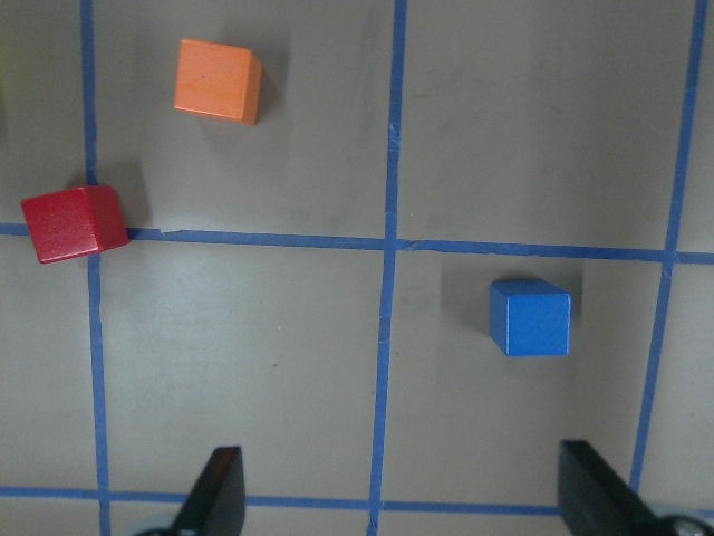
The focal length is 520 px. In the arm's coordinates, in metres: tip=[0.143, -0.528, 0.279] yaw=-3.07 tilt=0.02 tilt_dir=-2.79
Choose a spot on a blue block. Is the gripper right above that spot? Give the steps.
Blue block: pixel (529, 309)
Where the gripper would land: (369, 301)
Offset right in the image: about 0.118 m
Offset up in the image: about 0.000 m
Image right, in the arm's axes = (cos(yaw), sin(yaw)) = (cos(-3.07), sin(-3.07)) = (-0.997, -0.072)
Image up, in the arm's axes = (-sin(yaw), cos(yaw)) = (0.072, -0.997)
Move = offset right * image right + offset up * image up = 0.118 * (-0.997, -0.072) + 0.000 * (0.072, -0.997) = (-0.118, -0.008) m
Target = tip + move = (0.143, -0.528) + (-0.118, -0.008) = (0.025, -0.536) m
Length of the move = sqrt((-0.118)^2 + (-0.008)^2) = 0.118 m
Lined up (within 0.02 m)? 0.118 >= 0.02, so no
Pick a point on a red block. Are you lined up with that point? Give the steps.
Red block: pixel (75, 222)
Where the gripper would land: (369, 301)
Offset right in the image: about -0.213 m
Offset up in the image: about 0.072 m
Image right, in the arm's axes = (cos(yaw), sin(yaw)) = (cos(-3.07), sin(-3.07)) = (-0.997, -0.072)
Image up, in the arm's axes = (-sin(yaw), cos(yaw)) = (0.072, -0.997)
Move = offset right * image right + offset up * image up = -0.213 * (-0.997, -0.072) + 0.072 * (0.072, -0.997) = (0.218, -0.056) m
Target = tip + move = (0.143, -0.528) + (0.218, -0.056) = (0.361, -0.584) m
Length of the move = sqrt(0.218^2 + (-0.056)^2) = 0.225 m
Lined up (within 0.02 m)? 0.225 >= 0.02, so no
